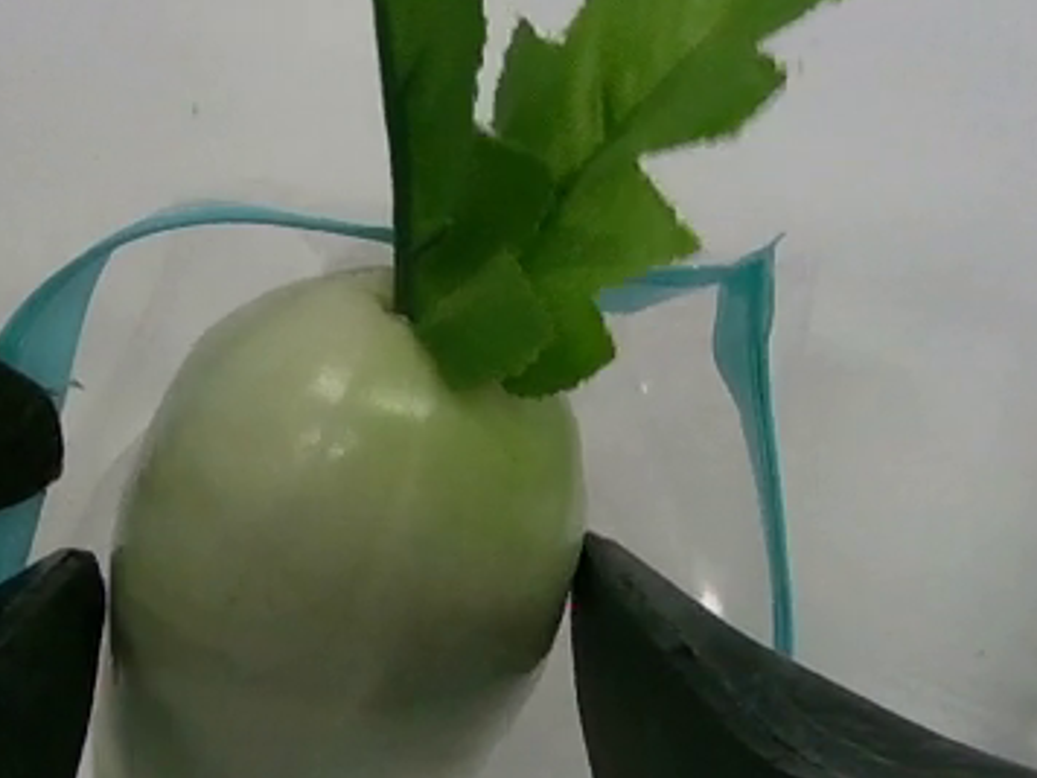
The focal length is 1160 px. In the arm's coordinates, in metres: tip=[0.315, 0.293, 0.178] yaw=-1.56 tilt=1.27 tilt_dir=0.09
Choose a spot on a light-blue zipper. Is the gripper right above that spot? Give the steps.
Light-blue zipper: pixel (747, 362)
Spot straight below the gripper: (332, 574)
Gap right in the image ≈ 0.066 m
Gap up in the image ≈ 0.086 m
Image right, in the arm's axes = (cos(yaw), sin(yaw)) = (cos(-1.56), sin(-1.56)) = (0.011, -1.000)
Image up, in the arm's axes = (-sin(yaw), cos(yaw)) = (1.000, 0.011)
Move = gap right · image right + gap up · image up = 0.066 · (0.011, -1.000) + 0.086 · (1.000, 0.011) = (0.087, -0.065) m
Target = tip + move = (0.315, 0.293) + (0.087, -0.065) = (0.402, 0.228) m
Length of the move = √(0.087² + (-0.065)²) = 0.109 m
Lined up (within 0.02 m)? 0.109 ≥ 0.02, so no
